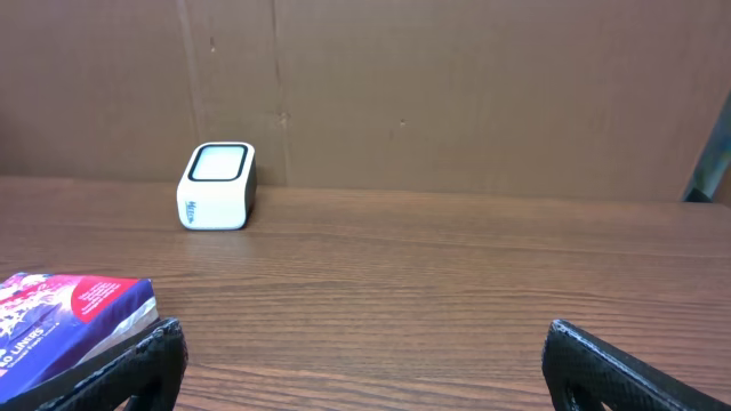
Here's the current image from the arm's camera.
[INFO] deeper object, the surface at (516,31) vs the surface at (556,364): The surface at (516,31)
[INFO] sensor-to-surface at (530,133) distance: 58 centimeters
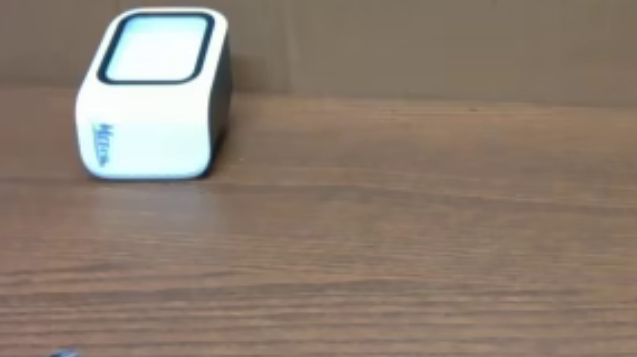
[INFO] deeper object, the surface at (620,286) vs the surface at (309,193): The surface at (309,193)
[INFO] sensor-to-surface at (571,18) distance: 57 centimeters
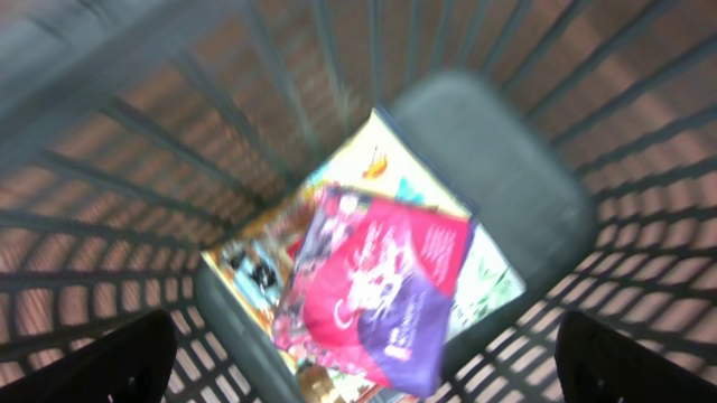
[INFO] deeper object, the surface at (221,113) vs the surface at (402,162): The surface at (402,162)
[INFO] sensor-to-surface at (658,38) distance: 22 centimeters
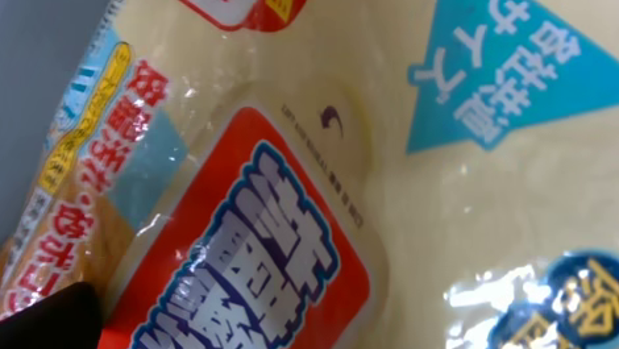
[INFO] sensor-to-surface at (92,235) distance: 10 centimeters
